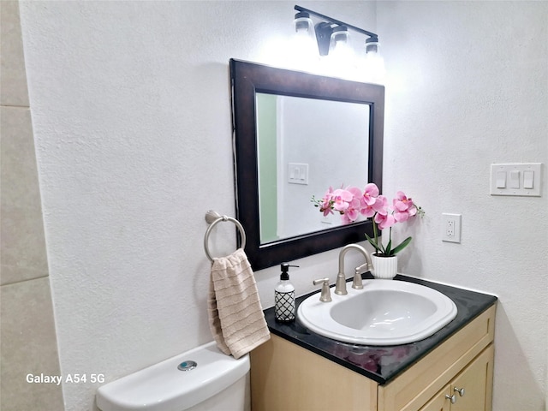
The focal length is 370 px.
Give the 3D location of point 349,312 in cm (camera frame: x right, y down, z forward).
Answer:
(28, 40, 138)

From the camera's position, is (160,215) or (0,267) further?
(160,215)

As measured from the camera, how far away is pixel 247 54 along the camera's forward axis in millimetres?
1200

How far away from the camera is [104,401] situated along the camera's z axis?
0.90 meters

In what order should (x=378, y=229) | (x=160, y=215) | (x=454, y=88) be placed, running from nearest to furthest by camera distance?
1. (x=160, y=215)
2. (x=454, y=88)
3. (x=378, y=229)

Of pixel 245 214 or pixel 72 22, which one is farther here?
pixel 245 214

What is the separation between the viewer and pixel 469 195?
1.44 metres

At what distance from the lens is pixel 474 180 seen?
1424mm

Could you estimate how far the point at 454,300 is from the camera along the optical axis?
138 centimetres

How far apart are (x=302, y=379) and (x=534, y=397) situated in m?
0.93

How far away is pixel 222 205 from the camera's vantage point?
1.17 meters

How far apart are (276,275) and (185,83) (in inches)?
28.0

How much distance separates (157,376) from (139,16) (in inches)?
37.2

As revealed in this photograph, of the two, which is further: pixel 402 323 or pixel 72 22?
pixel 402 323

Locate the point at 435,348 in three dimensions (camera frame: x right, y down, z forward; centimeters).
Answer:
(47, 42, 109)

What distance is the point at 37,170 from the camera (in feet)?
2.68

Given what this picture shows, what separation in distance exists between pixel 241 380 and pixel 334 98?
107cm

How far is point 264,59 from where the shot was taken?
125cm

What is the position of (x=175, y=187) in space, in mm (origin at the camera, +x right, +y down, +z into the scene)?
(-279, -50, 1056)

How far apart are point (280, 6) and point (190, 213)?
79 centimetres

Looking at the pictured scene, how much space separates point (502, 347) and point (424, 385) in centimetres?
56

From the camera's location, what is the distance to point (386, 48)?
1641 millimetres

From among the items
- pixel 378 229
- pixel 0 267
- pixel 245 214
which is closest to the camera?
pixel 0 267
